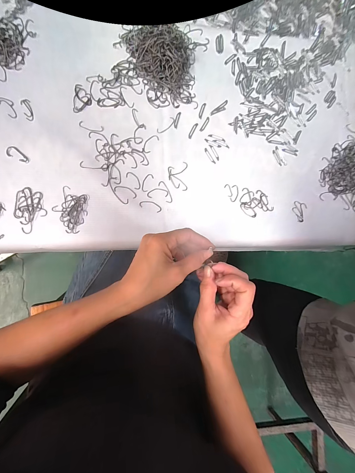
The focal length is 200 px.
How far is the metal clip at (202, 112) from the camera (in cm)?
38.2
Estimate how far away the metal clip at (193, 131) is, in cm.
37.7
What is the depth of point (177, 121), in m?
0.373
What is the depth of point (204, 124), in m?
0.380
